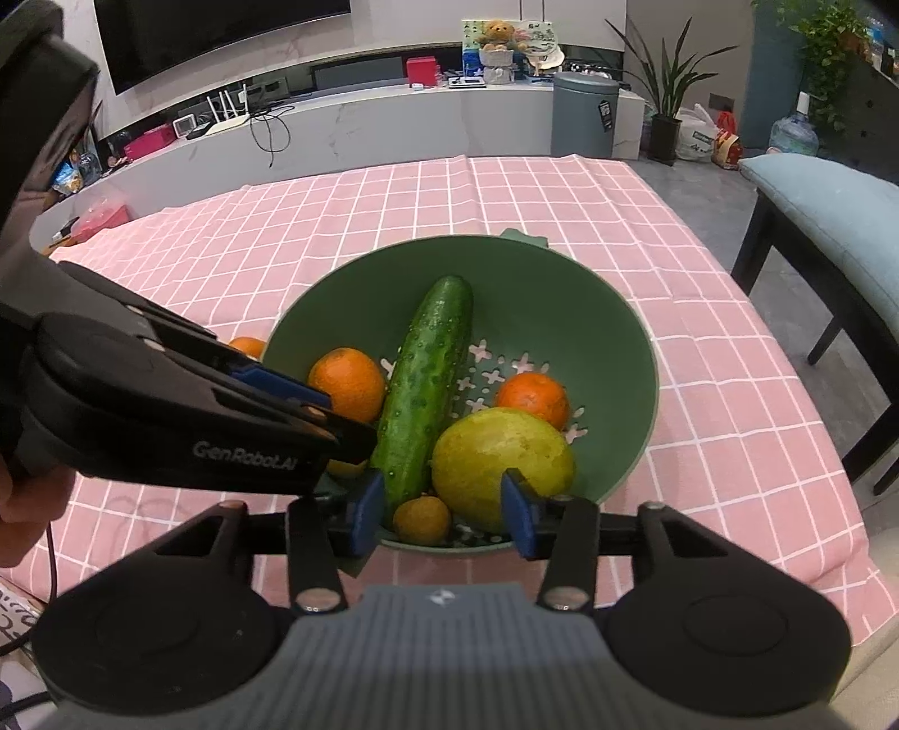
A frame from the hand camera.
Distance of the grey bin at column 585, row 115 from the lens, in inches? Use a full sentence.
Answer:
The distance from the camera to the grey bin at column 585, row 115 is 45.2 in.
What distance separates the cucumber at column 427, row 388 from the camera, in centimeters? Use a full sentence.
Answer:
The cucumber at column 427, row 388 is at a depth of 21.5 cm.
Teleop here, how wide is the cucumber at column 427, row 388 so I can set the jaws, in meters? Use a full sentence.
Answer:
Width-wise, the cucumber at column 427, row 388 comes in at 0.037 m.
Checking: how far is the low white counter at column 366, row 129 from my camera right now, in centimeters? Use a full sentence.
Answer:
The low white counter at column 366, row 129 sits 136.5 cm from the camera.
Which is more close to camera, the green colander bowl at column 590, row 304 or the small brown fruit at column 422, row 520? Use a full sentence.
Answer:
Between the green colander bowl at column 590, row 304 and the small brown fruit at column 422, row 520, the one more in the foreground is the small brown fruit.
